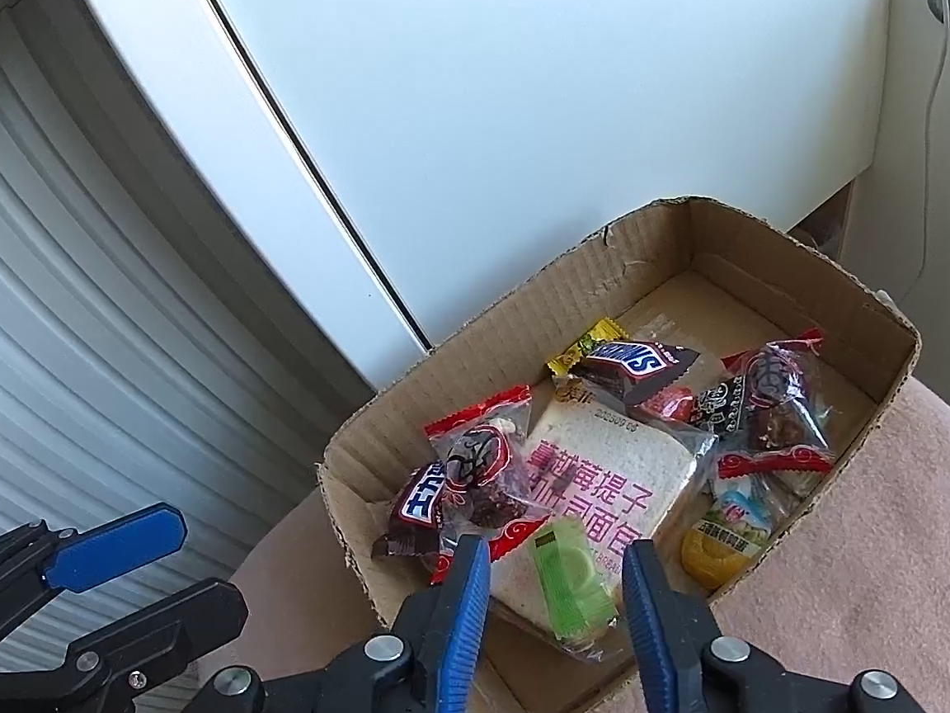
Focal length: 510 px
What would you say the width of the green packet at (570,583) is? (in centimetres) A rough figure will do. Around 2 centimetres across.
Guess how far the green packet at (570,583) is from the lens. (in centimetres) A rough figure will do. The camera is 19 centimetres from the green packet at (570,583).
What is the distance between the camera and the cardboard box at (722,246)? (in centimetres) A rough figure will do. Roughly 28 centimetres.
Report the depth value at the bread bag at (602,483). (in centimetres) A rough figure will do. Looks like 21 centimetres.
